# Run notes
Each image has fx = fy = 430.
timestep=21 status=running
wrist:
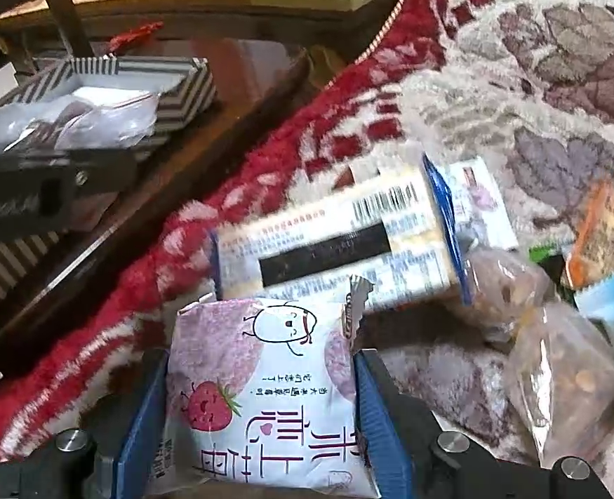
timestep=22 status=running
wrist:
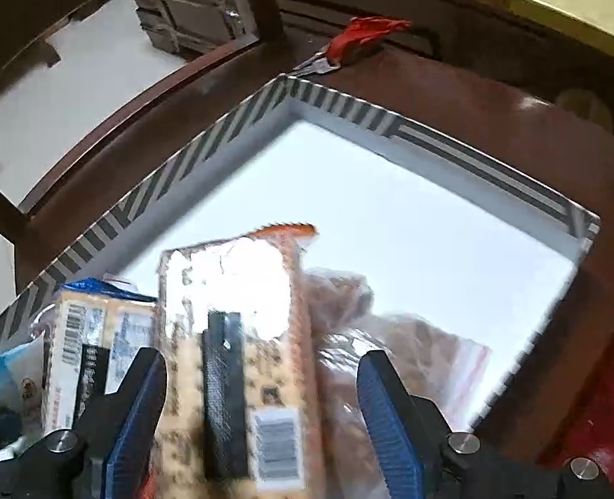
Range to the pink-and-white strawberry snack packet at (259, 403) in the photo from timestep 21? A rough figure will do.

Around 0.11 m.

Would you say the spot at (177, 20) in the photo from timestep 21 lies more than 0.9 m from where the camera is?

No.

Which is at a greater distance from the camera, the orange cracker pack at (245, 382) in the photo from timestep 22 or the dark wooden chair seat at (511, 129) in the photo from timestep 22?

the dark wooden chair seat

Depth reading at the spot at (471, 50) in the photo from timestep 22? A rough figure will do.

The camera is 0.46 m from the spot at (471, 50) in the photo from timestep 22.

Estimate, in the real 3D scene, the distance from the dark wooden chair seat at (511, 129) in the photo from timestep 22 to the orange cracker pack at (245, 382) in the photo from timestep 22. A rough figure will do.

It's about 0.24 m.

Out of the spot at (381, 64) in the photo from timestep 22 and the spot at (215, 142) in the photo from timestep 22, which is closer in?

That would be the spot at (215, 142) in the photo from timestep 22.

